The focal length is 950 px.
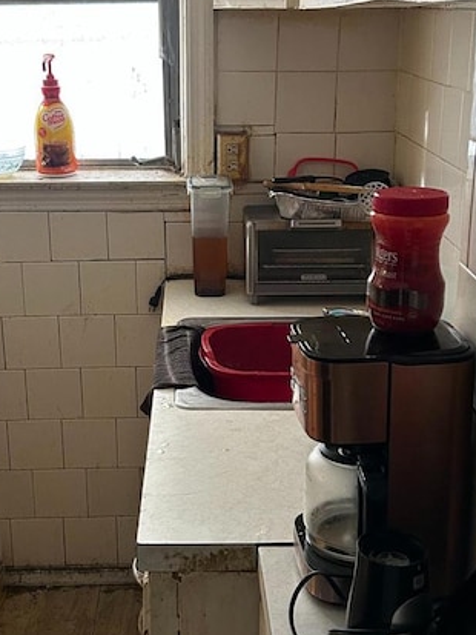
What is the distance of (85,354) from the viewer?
266 cm

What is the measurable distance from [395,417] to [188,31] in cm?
156

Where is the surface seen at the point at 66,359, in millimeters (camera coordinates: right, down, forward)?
(-482, 116, 2666)

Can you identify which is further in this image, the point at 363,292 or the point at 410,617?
the point at 363,292

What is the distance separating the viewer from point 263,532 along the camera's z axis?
140cm

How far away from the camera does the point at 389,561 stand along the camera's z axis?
110cm

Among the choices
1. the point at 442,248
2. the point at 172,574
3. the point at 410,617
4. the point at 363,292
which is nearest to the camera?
the point at 410,617

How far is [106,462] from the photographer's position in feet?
9.04

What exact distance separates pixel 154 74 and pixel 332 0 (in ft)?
3.87

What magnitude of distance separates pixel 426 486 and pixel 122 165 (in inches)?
65.7

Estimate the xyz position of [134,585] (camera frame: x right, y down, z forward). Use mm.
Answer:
(-309, 794, 2837)

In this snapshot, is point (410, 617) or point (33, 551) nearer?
point (410, 617)

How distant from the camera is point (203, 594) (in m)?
1.39

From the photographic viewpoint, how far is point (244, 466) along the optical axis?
161 centimetres

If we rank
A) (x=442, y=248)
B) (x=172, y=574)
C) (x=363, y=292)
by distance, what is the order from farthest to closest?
(x=363, y=292)
(x=442, y=248)
(x=172, y=574)

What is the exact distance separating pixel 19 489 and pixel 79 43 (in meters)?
1.28

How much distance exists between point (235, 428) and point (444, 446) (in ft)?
1.93

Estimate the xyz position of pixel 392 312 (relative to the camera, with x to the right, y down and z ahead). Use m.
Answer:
(0.20, -0.01, 1.27)

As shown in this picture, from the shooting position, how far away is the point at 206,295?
246 centimetres

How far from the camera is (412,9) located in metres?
2.36

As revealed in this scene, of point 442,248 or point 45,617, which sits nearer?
point 442,248

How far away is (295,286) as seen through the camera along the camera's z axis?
2.38m

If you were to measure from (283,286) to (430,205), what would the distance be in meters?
1.17
